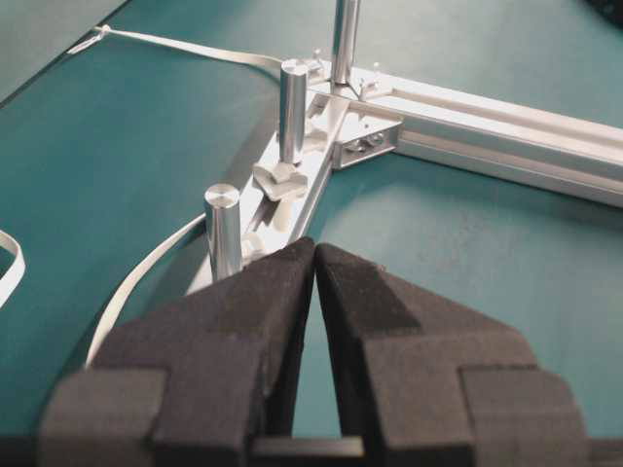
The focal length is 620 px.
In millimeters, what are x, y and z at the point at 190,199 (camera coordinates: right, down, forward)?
(-55, -15, 312)

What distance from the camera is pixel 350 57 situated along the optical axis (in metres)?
0.332

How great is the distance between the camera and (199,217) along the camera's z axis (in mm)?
301

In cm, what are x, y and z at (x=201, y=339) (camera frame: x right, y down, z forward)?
(-1.3, 1.5, 8.2)

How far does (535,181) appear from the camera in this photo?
0.330 metres

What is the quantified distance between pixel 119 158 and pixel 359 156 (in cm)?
12.8

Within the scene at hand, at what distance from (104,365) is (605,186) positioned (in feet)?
1.013

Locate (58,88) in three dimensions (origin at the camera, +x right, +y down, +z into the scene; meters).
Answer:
(-0.143, -0.084, 0.366)

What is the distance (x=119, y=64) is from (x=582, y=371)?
31.0 cm

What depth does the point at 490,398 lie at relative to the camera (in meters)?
0.071

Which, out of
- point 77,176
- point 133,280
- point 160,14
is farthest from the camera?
point 160,14

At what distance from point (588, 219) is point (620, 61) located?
172 mm

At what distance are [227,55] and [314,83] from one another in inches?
3.37

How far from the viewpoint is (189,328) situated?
0.088 metres

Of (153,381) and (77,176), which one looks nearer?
(153,381)

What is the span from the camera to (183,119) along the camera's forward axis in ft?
1.161

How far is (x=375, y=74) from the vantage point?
1.144 ft

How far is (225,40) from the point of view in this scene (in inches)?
16.22

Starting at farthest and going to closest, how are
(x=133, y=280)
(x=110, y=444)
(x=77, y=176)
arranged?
(x=77, y=176) → (x=133, y=280) → (x=110, y=444)

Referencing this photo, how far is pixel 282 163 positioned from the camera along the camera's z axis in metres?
0.285

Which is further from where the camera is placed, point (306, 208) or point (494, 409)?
point (306, 208)

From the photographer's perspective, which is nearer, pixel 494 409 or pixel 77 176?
pixel 494 409

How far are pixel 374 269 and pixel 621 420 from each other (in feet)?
0.599
